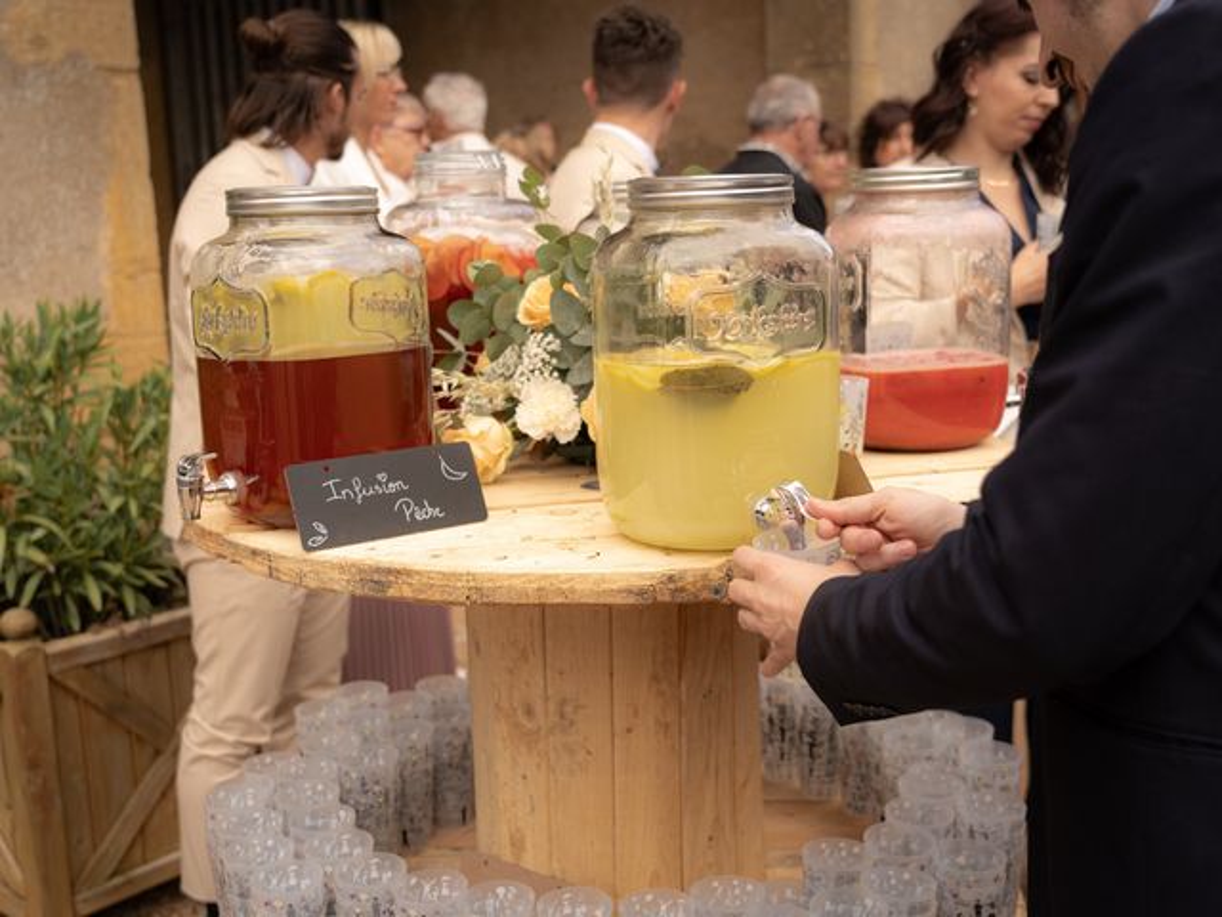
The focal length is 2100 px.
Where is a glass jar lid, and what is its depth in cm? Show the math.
Location: (709, 191)
Edges: (629, 193), (793, 188)
Size in pixels = sqrt((793 - 629)**2 + (193 - 188)**2) = 164 px
True size ~ 12.3 cm
Depth = focal length * true size / size in pixels = 2100 * 12.3 / 164 = 157.5 cm
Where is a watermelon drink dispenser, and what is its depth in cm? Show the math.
Location: (925, 306)
Edges: (913, 169), (938, 447)
Size in pixels = sqrt((938 - 913)**2 + (447 - 169)**2) = 279 px
True size ~ 25.2 cm
Depth = focal length * true size / size in pixels = 2100 * 25.2 / 279 = 189.7 cm
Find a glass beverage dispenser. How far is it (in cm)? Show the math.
Location: (713, 360)
Edges: (697, 547), (724, 176)
Size in pixels = sqrt((724 - 697)**2 + (547 - 176)**2) = 372 px
True size ~ 27.9 cm
Depth = focal length * true size / size in pixels = 2100 * 27.9 / 372 = 157.5 cm
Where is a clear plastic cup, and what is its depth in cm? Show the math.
Location: (415, 782)
Edges: (415, 721), (415, 851)
Size in pixels = 851 - 721 = 130 px
True size ~ 12.8 cm
Depth = focal length * true size / size in pixels = 2100 * 12.8 / 130 = 206.8 cm
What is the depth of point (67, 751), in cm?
249.5
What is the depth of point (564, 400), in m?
1.773
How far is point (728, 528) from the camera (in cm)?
157.9
